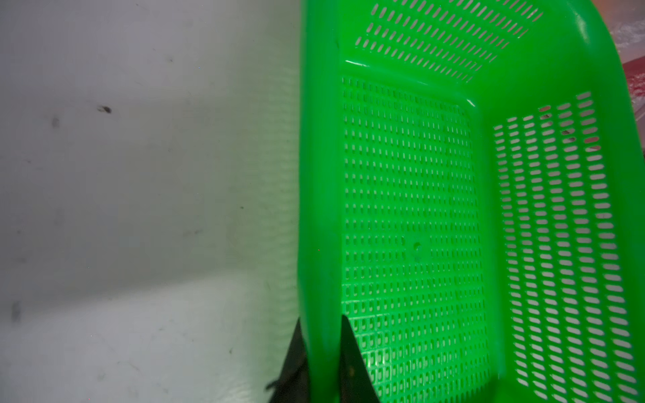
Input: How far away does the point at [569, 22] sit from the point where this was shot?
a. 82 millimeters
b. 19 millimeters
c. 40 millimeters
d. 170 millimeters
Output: d
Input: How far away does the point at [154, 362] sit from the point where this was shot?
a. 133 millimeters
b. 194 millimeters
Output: a
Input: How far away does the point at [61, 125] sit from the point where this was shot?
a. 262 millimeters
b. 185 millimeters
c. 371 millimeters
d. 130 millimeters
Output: d
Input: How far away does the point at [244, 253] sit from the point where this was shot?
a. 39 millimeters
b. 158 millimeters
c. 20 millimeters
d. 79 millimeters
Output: b
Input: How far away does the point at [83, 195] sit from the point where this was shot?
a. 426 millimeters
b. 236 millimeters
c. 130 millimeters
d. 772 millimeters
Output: c
